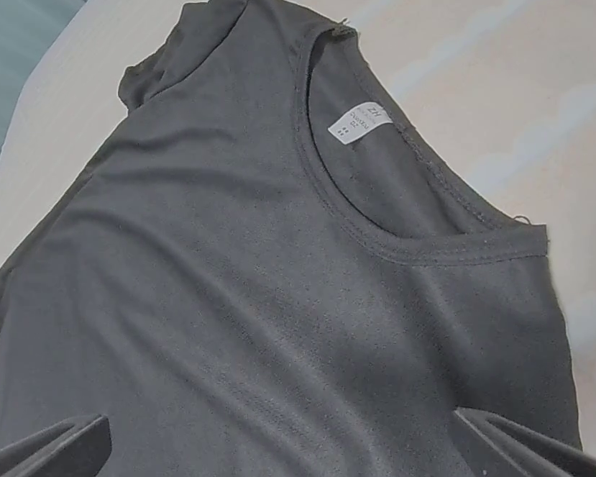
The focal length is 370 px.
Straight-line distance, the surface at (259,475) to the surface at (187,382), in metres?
0.074
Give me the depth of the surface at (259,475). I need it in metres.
0.166
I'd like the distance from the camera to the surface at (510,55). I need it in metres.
0.172
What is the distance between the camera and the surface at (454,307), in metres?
0.143
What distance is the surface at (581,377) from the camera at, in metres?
0.117
